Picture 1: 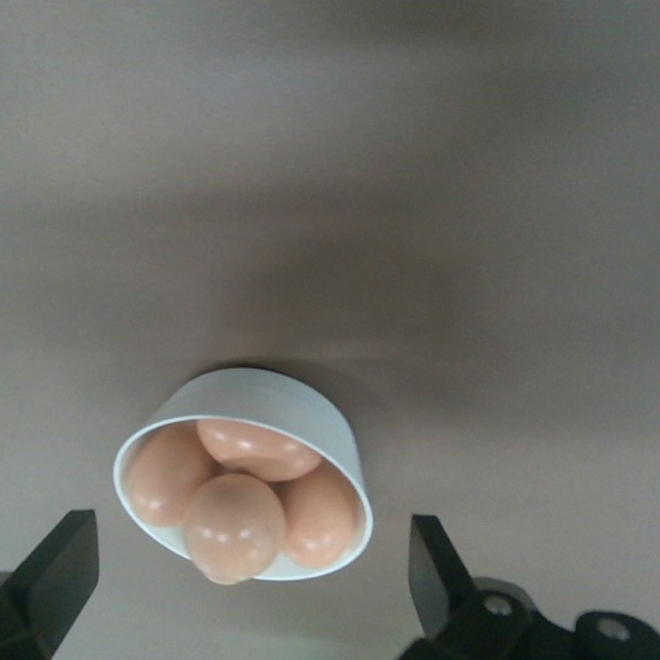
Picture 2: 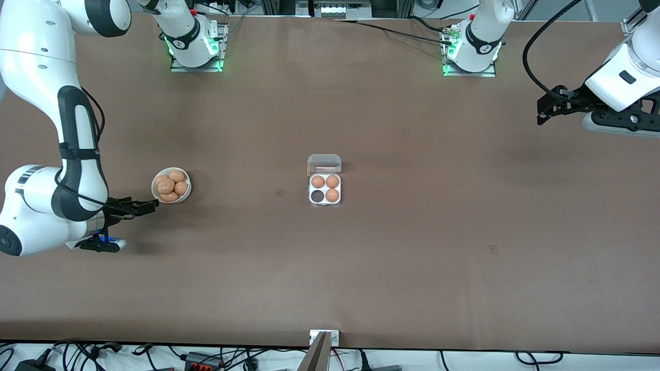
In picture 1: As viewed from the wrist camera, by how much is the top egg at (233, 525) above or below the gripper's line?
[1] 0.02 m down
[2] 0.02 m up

[1]

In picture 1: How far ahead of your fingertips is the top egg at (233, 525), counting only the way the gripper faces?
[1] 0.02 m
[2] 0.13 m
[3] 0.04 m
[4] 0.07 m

[3]

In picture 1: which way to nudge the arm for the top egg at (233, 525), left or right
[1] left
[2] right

[1]

